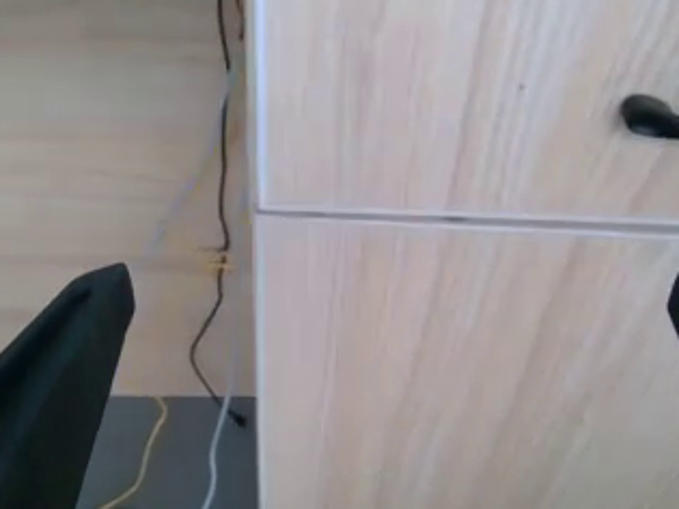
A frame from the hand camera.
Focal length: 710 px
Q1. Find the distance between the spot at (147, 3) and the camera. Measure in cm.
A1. 78.3 centimetres

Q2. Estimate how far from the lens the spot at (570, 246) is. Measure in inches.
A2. 14.2 inches

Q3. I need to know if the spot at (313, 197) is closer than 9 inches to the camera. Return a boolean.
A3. false

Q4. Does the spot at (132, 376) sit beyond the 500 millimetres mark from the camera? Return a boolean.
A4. true

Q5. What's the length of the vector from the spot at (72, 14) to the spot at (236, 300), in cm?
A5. 43.1 centimetres

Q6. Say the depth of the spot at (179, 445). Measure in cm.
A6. 112.9 centimetres

